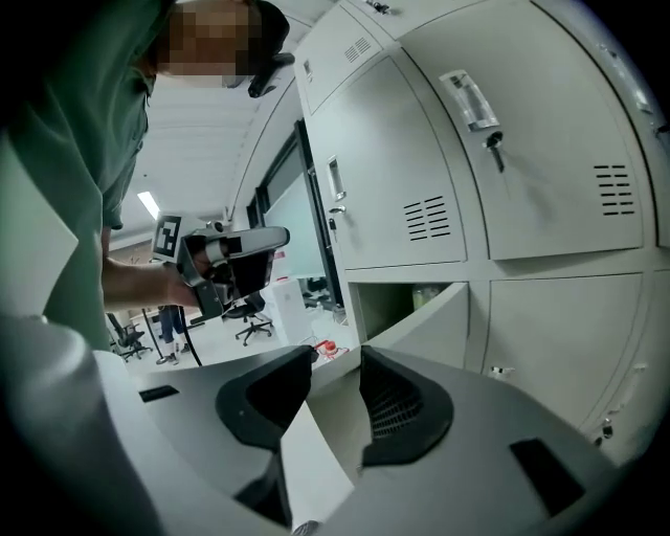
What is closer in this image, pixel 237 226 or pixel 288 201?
pixel 288 201

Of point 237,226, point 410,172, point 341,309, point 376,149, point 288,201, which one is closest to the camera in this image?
point 410,172

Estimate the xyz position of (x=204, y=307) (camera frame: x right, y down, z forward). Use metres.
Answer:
(-0.187, 0.054, 0.181)

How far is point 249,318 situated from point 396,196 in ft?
9.117

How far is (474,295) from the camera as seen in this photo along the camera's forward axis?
0.193 metres

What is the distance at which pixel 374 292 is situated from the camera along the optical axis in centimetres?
41.4

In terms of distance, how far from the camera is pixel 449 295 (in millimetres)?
171

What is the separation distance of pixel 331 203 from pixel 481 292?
0.354 m

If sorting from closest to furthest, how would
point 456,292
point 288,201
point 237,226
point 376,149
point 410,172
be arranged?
point 456,292
point 410,172
point 376,149
point 288,201
point 237,226

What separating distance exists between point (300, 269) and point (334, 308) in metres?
0.915

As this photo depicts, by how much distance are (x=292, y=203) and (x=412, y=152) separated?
1.961 metres

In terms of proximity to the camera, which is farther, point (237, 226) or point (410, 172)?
point (237, 226)

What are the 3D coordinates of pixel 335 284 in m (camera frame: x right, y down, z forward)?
(-0.017, 0.154, 1.546)

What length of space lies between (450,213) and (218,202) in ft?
14.603

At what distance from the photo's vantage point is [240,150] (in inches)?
72.86

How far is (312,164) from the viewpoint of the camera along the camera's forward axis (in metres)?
1.405

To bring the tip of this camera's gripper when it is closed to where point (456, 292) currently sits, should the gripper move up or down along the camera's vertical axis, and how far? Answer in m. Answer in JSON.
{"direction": "up", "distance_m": 0.022}

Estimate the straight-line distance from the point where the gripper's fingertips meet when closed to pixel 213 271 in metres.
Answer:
0.196

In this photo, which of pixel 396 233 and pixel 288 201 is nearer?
pixel 396 233

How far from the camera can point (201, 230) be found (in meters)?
0.182

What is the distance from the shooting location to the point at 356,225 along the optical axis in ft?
1.093

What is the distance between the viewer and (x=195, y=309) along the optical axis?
180 millimetres

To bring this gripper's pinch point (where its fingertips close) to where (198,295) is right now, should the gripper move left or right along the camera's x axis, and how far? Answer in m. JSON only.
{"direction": "left", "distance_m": 0.186}

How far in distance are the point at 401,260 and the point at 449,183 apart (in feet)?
0.489

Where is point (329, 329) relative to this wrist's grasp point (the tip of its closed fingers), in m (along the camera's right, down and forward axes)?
(-0.074, 0.556, 1.421)

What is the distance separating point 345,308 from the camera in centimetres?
42.5

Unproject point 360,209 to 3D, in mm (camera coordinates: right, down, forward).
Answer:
(48, -122, 314)
